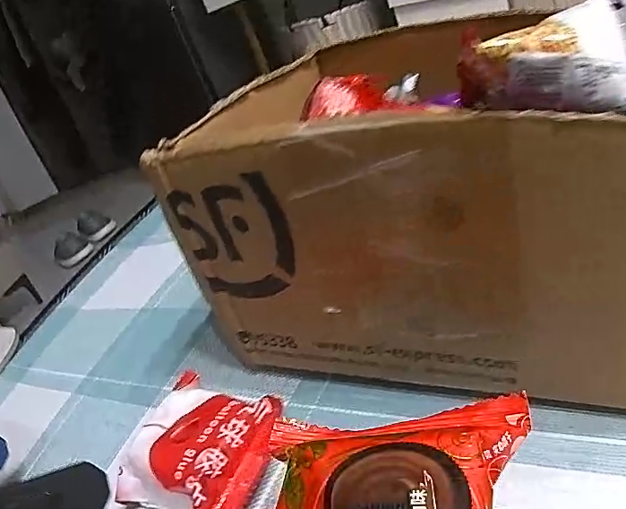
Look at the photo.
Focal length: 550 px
1. Does the point at (224, 142) lie farther from the camera than the point at (72, 52)? (yes/no)
no
2. Depth estimate for the point at (53, 218), please. Give it in m. A rough figure will do.
2.7
3. What's the distance from my viewpoint to the point at (14, 187), in m? A rough figure will do.
3.0
4. Can you tell how far the point at (122, 4) is from the camera, in m? A rough figure will do.
1.9
5. What's the length of the vector from the point at (14, 187) to the point at (72, 52), in m? A rough figure will do.
1.2
6. distance from the point at (224, 142) to the point at (122, 4), in m? A rough figure will do.
2.1
